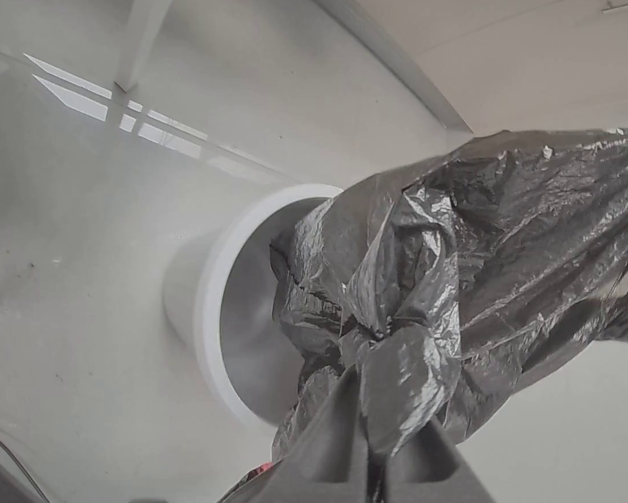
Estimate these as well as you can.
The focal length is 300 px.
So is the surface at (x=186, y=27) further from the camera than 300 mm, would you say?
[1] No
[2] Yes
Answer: 2
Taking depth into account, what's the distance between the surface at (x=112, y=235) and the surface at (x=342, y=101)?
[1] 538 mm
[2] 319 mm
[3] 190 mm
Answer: 1
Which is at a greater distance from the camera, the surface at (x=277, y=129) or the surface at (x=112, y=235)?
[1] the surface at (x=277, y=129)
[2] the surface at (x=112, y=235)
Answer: 1
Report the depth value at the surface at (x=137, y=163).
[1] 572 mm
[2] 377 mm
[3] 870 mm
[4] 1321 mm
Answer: 2
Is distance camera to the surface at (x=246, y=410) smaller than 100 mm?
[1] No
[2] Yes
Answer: 1
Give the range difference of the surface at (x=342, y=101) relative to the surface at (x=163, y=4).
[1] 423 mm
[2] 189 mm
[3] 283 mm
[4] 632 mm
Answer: 1
